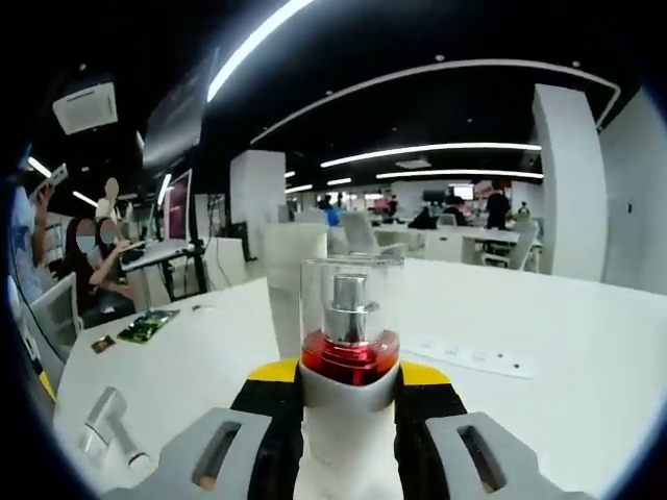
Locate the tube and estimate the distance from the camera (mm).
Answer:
(351, 359), 80 mm

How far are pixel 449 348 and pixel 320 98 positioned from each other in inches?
135.00

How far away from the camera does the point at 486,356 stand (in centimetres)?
24.7

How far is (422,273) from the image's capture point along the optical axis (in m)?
0.684

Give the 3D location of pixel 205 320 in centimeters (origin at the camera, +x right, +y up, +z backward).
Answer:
(-29.6, -12.3, -38.0)

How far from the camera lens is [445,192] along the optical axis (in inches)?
180.05

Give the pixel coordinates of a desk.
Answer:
(156, 253)

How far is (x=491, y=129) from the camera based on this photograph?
9.365 ft

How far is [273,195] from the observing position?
14.653ft

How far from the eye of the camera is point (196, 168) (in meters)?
0.530

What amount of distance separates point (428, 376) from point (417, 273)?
24.83 inches

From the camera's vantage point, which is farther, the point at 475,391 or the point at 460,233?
the point at 460,233

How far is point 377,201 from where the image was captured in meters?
4.974

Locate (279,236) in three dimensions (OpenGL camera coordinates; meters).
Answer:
(-0.043, 0.015, -0.133)

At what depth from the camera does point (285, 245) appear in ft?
0.432

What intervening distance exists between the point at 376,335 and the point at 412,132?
450.8 cm

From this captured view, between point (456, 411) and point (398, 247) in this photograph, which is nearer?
point (456, 411)

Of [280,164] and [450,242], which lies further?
[280,164]

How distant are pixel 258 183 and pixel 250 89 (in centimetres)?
227.2
